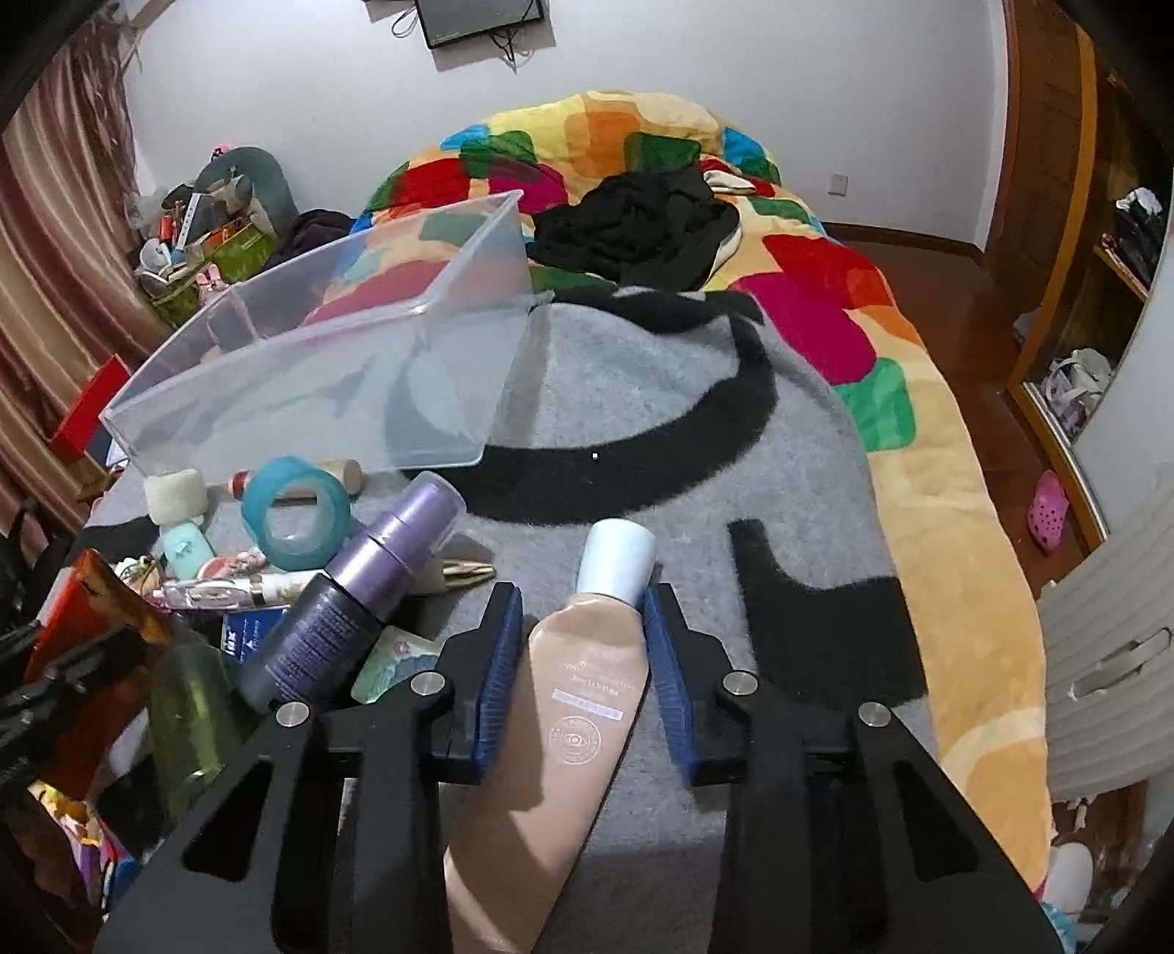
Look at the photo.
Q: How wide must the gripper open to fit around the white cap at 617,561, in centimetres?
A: 2.0 centimetres
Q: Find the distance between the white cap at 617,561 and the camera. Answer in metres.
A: 0.122 metres
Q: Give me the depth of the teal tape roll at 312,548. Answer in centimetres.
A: 14.0 centimetres
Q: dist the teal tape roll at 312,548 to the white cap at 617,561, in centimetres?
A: 10.6 centimetres
